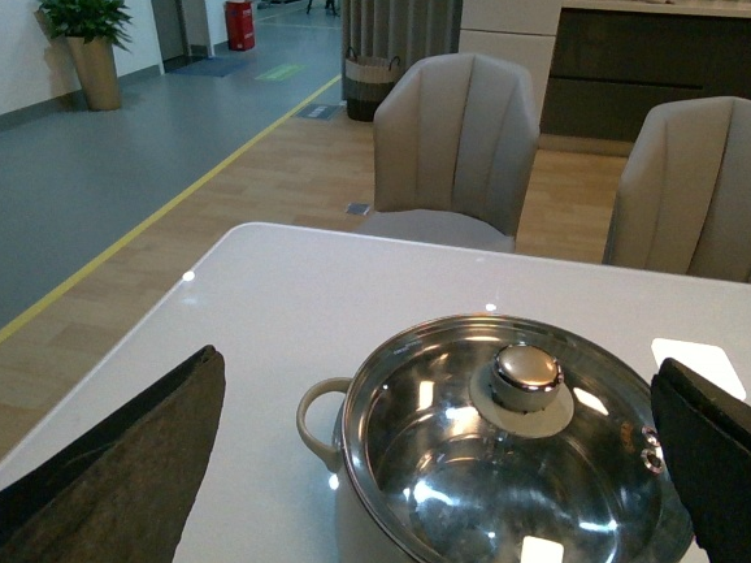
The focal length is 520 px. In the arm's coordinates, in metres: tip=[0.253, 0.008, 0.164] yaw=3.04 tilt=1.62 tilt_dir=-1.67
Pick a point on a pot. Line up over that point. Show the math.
Pot: pixel (455, 476)
Spot straight below the gripper: below the image
Error right in the image ≈ 0.054 m
Error up in the image ≈ 0.213 m
Image right, in the arm's axes = (cos(yaw), sin(yaw)) = (cos(3.04), sin(3.04)) = (-0.995, 0.101)
Image up, in the arm's axes = (-sin(yaw), cos(yaw)) = (-0.101, -0.995)
Move = error right × image right + error up × image up = 0.054 × (-0.995, 0.101) + 0.213 × (-0.101, -0.995) = (-0.075, -0.206) m
New position = tip + move = (0.253, 0.008) + (-0.075, -0.206) = (0.178, -0.198) m
Length of the move = √((-0.075)² + (-0.206)²) = 0.219 m
Lined up to begin with (within 0.02 m)? 0.219 ≥ 0.02, so no
